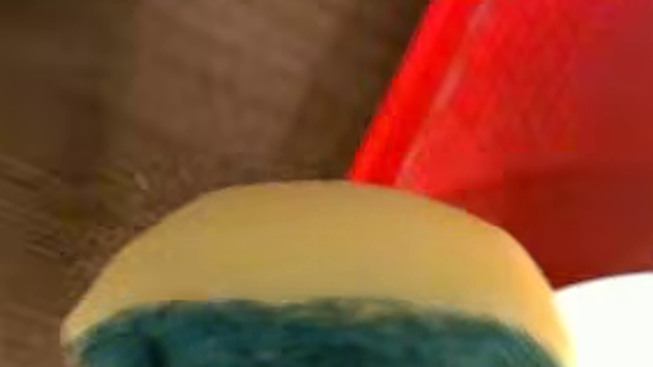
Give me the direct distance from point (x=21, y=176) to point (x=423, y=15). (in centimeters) 9.9
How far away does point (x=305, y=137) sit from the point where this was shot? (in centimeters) 17.6
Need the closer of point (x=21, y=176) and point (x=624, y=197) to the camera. point (x=21, y=176)
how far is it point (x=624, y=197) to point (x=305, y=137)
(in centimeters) 8.0
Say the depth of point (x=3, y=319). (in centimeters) 16.2
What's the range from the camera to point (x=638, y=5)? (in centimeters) 19.1
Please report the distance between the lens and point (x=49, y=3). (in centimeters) 16.8
